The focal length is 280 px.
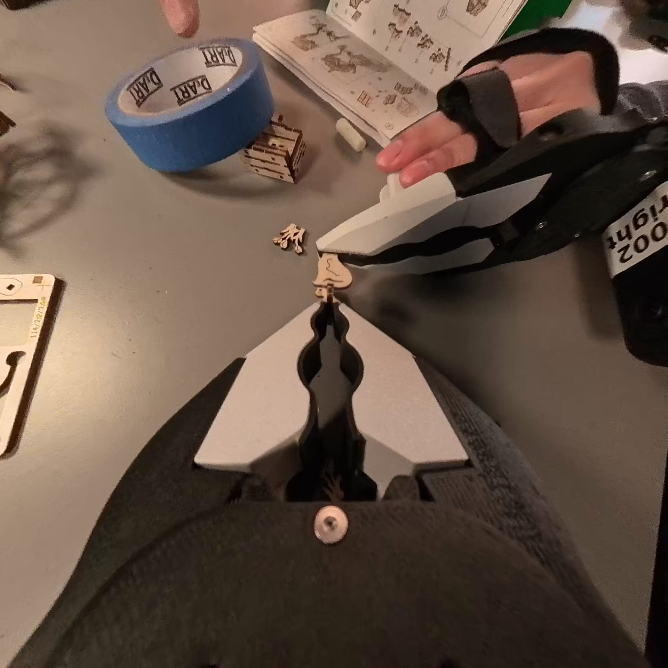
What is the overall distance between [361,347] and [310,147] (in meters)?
0.184

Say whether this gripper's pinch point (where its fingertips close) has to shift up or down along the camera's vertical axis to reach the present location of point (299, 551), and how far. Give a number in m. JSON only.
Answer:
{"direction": "down", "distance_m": 0.051}

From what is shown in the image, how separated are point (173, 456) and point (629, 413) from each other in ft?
0.763

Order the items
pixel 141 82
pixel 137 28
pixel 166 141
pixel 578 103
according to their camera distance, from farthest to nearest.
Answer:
pixel 137 28, pixel 141 82, pixel 166 141, pixel 578 103

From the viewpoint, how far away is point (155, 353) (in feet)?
0.478

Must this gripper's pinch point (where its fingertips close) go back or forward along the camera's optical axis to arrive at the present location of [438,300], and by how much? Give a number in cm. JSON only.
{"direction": "forward", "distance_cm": 2.5}

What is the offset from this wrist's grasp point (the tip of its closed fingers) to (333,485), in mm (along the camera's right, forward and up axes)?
(0, -19, -87)

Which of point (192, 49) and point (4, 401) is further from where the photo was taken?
point (192, 49)

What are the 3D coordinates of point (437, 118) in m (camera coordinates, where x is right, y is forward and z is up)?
(0.047, 0.127, 0.098)

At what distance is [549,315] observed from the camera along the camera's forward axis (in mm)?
182

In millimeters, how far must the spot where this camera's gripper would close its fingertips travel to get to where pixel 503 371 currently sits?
106

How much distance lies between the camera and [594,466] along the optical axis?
0.494 ft

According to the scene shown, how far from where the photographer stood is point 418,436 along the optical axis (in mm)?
70

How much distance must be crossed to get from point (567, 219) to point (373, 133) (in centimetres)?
15.4

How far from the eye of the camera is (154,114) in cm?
14.8

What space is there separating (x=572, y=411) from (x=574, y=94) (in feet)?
0.518

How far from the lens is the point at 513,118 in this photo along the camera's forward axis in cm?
11.4

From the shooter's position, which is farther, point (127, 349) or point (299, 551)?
point (127, 349)

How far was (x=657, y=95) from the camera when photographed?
17.1 centimetres

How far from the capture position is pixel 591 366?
17.2 centimetres

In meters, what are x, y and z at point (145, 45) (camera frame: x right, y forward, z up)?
(-0.154, 0.230, 0.236)

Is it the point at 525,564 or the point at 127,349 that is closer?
the point at 525,564

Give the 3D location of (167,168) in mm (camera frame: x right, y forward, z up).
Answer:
(-100, 167, 99)

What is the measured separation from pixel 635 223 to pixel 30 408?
307mm

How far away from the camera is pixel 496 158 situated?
11.4 centimetres

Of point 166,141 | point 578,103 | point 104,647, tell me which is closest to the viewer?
point 104,647

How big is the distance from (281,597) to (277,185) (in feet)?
0.694
